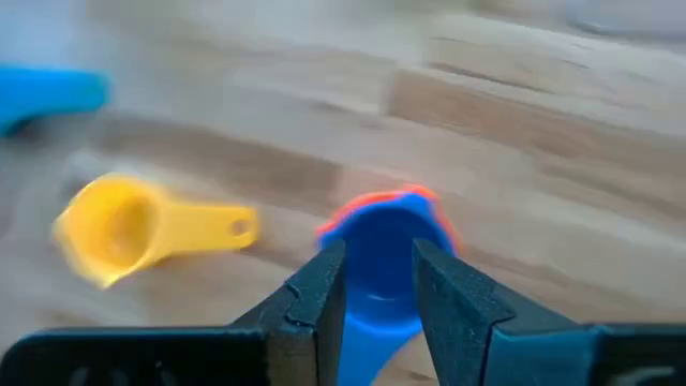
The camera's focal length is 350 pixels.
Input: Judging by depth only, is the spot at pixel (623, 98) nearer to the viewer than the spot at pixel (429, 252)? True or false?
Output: False
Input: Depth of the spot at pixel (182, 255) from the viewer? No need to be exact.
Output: 279 mm
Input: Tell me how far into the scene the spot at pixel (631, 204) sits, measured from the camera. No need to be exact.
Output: 239 mm
